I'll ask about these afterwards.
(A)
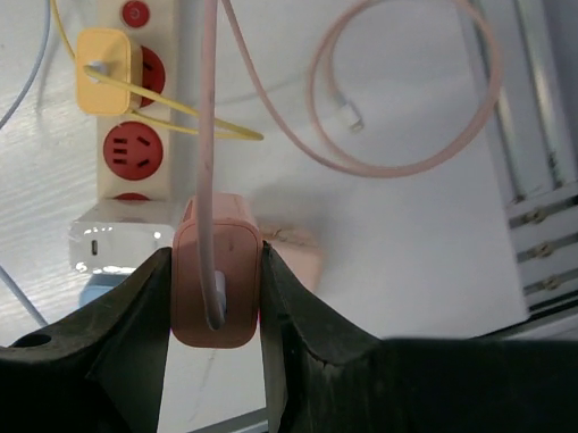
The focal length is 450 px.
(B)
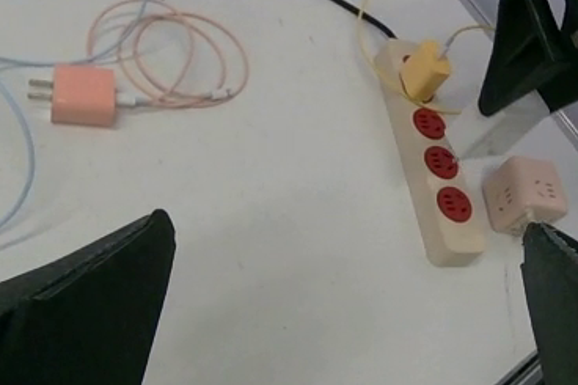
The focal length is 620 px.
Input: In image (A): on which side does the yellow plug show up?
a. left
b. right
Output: a
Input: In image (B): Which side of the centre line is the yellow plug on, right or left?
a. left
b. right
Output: b
